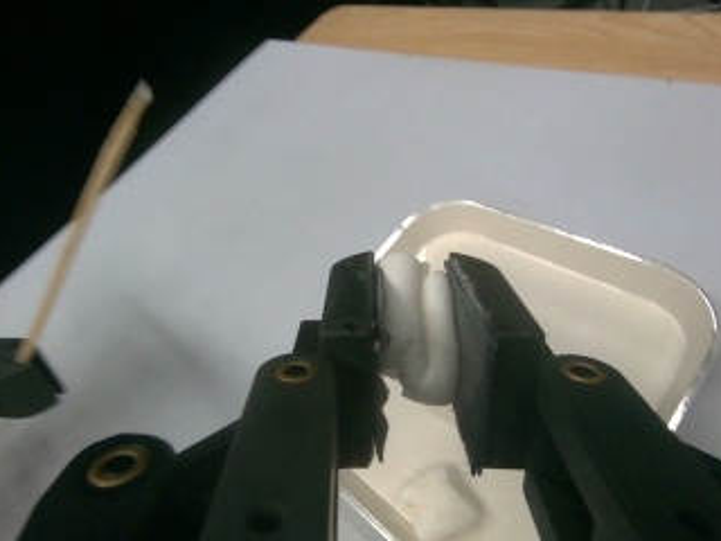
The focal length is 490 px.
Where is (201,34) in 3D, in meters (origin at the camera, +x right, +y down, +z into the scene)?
(-0.267, -0.397, 0.821)

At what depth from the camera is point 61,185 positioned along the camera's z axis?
76.9 cm

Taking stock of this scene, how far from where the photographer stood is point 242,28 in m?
0.842

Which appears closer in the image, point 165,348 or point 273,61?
point 165,348

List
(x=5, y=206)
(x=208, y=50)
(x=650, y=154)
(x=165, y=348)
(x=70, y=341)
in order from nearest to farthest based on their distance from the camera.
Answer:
(x=650, y=154) < (x=165, y=348) < (x=70, y=341) < (x=5, y=206) < (x=208, y=50)

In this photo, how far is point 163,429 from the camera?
27.4 cm

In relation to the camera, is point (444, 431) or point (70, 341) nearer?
point (444, 431)

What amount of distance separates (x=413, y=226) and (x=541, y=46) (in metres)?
0.219

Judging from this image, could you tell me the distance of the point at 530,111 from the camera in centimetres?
31.2

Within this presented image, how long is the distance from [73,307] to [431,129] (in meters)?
0.302

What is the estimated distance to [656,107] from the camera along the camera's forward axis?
0.275 meters

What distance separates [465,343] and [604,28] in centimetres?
37.7

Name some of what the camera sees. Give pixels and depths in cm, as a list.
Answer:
- tray (672, 294): 19.8 cm
- marshmallow (415, 327): 9.4 cm

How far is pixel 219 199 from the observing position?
0.389 meters

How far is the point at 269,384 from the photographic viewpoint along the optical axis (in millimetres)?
67

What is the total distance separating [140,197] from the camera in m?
0.440

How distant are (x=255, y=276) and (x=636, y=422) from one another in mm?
279

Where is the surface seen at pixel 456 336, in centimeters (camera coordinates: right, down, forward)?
(1.8, 1.3, 9.3)
